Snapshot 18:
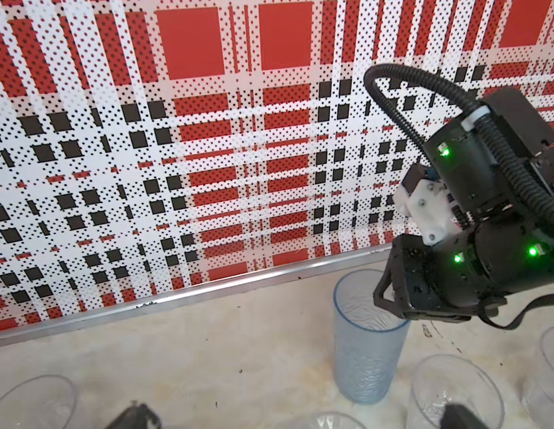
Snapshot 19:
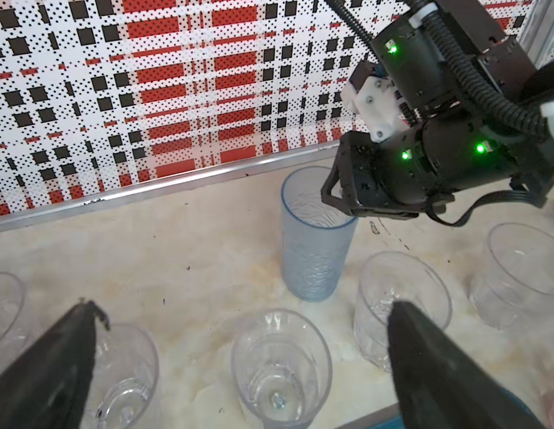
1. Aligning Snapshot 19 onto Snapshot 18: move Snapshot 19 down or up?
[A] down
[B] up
[A]
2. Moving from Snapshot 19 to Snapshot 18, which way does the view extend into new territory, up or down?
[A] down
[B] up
[B]
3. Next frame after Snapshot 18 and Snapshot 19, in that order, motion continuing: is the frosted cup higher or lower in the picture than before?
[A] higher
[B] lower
[A]
